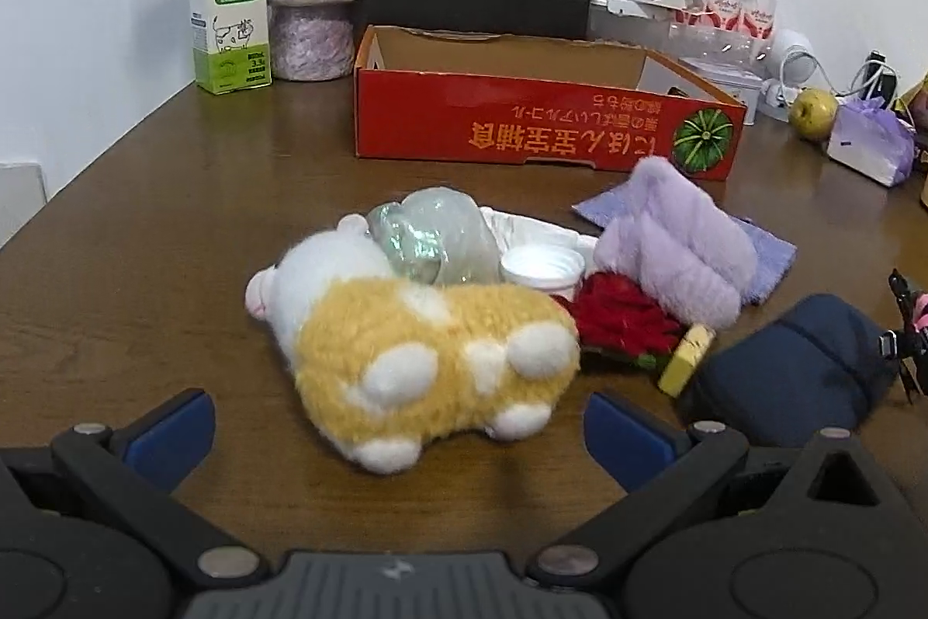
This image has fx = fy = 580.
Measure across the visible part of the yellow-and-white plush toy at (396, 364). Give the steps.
Actual size ≈ 6.4 cm
Edge pixels: (355, 462), (429, 287)
Size in the image = √((429 - 355)² + (462 - 287)²) = 190 px
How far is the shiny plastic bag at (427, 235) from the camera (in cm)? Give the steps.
Actual size ≈ 5.6 cm
Edge pixels: (373, 237), (493, 234)
Size in the image = √((493 - 373)² + (237 - 234)²) = 120 px
Depth = focal length · actual size / size in the image = 580 · 5.6 / 120 = 27.1 cm
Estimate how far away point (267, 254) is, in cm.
32.2
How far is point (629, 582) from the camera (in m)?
0.05
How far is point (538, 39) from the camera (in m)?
0.61
